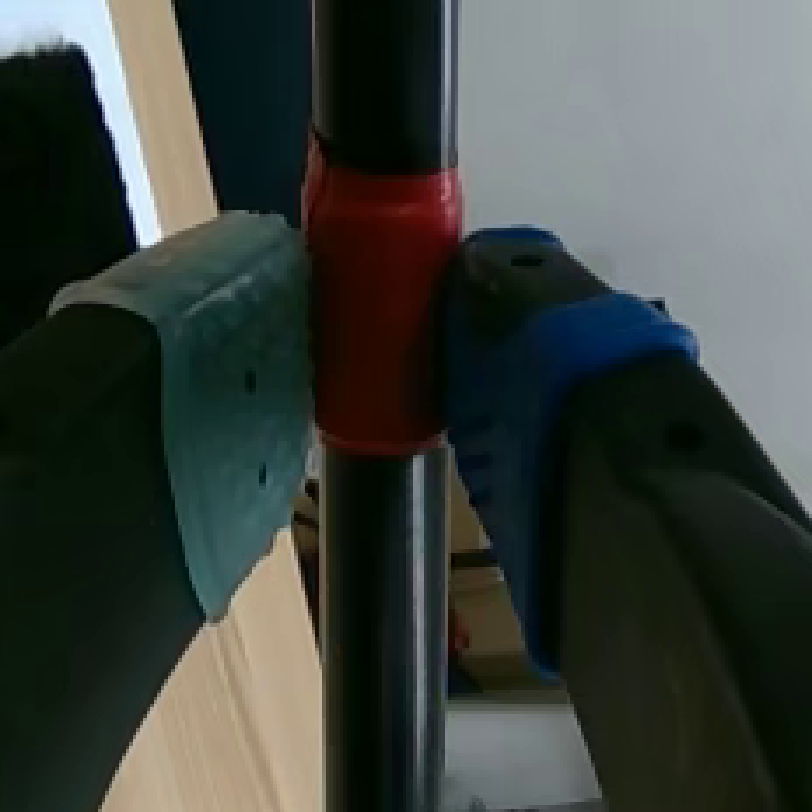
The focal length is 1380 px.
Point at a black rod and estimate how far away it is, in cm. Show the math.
Location: (379, 498)
Opposite edges: (330, 766), (439, 766)
Apparent size = 439 - 330 = 109 px
Actual size: about 1.0 cm
Depth = focal length * actual size / apparent size = 1380 * 1.0 / 109 = 12.7 cm
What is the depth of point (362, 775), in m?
0.128
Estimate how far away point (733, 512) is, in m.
0.080
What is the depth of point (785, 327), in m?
2.146
